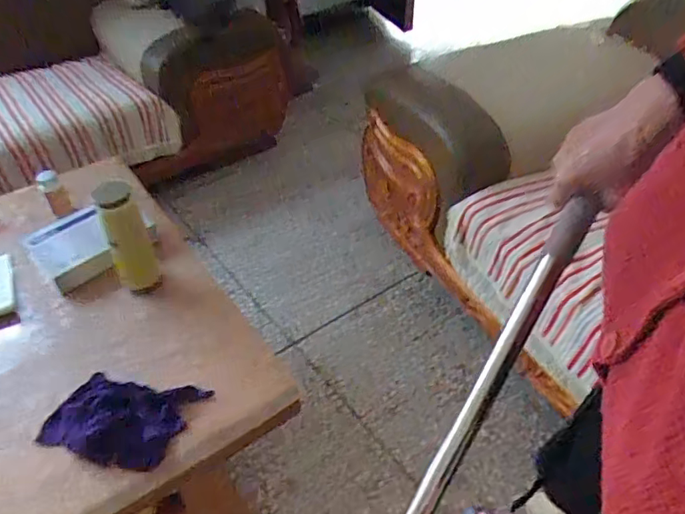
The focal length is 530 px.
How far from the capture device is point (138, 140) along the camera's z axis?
6.587 ft

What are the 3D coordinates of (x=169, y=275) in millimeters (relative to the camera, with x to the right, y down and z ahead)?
(-338, 36, 1015)

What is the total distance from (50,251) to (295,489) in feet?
2.481

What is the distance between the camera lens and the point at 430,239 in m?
1.601

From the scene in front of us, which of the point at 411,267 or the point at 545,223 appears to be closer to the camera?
the point at 545,223

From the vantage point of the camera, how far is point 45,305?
0.975 m

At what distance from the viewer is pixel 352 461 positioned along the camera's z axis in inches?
49.95

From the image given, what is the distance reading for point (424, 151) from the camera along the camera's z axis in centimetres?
169.2

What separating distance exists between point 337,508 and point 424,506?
2.394 feet

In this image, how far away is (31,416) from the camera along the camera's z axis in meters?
0.792

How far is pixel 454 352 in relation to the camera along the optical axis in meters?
1.511

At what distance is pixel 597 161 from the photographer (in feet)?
1.616

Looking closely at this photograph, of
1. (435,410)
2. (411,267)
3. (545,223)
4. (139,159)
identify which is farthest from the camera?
(139,159)

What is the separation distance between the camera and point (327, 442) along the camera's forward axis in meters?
1.302

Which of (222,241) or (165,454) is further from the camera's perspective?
(222,241)

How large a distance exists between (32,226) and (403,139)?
3.477 ft

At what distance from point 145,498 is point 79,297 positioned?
0.437 m

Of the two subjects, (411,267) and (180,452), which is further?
(411,267)

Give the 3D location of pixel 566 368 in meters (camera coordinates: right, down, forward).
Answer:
(0.476, 0.239, 1.168)

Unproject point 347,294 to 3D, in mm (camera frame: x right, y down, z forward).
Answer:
(14, 118, 1691)

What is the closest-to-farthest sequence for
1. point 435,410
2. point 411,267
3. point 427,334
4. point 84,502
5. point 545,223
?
1. point 84,502
2. point 545,223
3. point 435,410
4. point 427,334
5. point 411,267

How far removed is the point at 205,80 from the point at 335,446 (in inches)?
53.59

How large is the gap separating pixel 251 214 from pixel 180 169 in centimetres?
44.6
